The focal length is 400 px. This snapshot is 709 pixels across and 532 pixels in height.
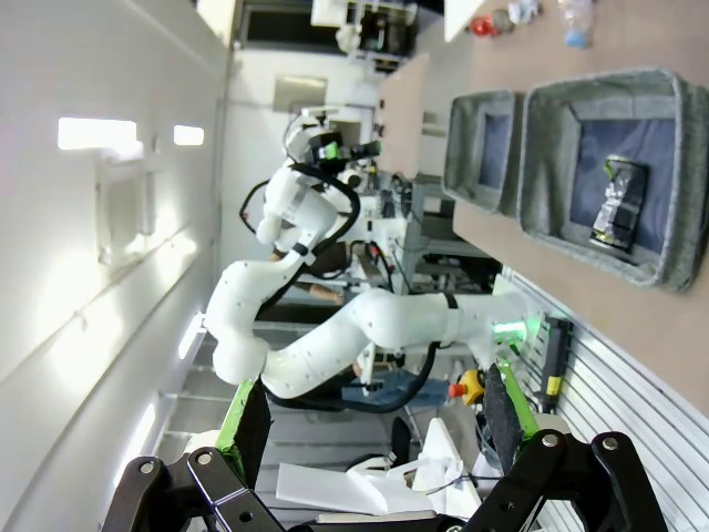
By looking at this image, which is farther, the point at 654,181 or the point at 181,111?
the point at 181,111

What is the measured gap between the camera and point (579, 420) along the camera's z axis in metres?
0.672

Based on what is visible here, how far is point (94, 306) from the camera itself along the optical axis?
225.5 cm

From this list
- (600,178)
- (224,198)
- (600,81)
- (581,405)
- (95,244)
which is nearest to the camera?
(600,81)

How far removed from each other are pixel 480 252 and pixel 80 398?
2.513 m

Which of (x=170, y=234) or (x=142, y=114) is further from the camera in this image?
(x=170, y=234)

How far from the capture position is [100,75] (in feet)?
6.738

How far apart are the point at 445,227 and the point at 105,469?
2.747 metres

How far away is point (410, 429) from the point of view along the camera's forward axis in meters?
3.289

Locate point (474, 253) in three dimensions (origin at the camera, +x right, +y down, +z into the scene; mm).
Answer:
(653, -118, 2119)

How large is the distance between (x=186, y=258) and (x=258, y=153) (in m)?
1.952

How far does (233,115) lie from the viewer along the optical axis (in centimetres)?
510.3

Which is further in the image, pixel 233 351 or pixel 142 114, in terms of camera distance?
pixel 142 114

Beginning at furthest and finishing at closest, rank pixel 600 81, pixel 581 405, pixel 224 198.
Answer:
pixel 224 198, pixel 581 405, pixel 600 81

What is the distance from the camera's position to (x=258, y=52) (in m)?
4.874

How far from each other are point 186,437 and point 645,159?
11.855ft

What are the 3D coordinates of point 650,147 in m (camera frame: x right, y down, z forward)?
(0.357, -0.153, 0.376)

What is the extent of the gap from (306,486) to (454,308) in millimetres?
562

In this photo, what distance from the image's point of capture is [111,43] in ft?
6.845

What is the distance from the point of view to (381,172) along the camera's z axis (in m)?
2.539

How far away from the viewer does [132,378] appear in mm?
2812

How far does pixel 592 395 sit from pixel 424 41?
4.021 m

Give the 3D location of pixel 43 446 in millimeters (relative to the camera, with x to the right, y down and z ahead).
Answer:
(-1645, 907, 1560)
